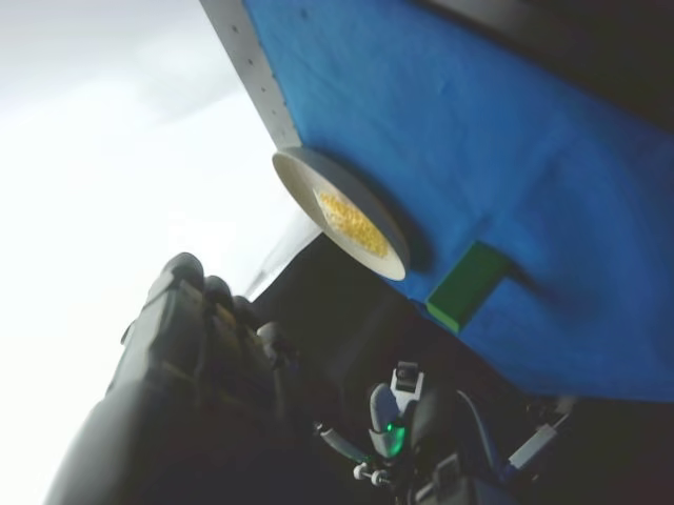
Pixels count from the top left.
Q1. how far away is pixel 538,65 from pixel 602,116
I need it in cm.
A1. roughly 2.4cm

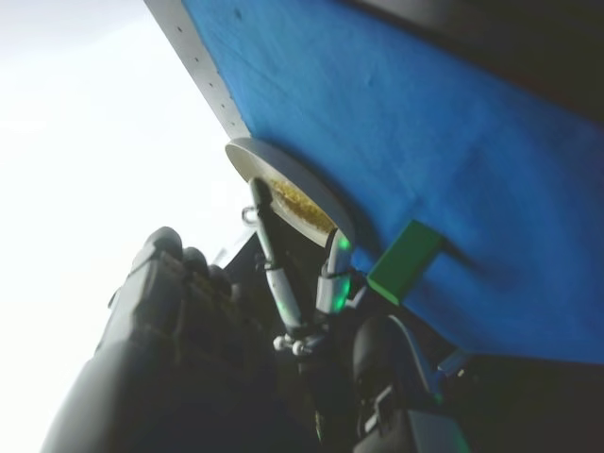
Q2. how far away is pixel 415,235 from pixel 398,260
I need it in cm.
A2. roughly 2.0cm

